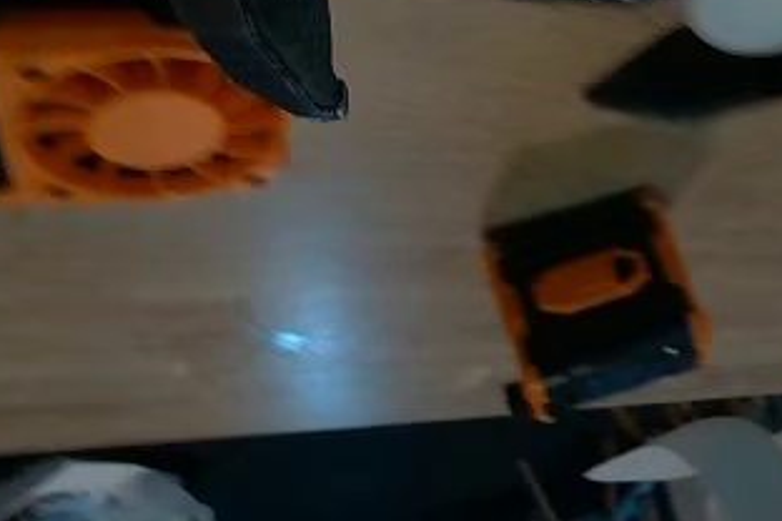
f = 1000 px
| depth of the orange-and-black battery-like pack at (590, 279) | 41.9 cm |
| grip width for the orange-and-black battery-like pack at (590, 279) | 8.0 cm |
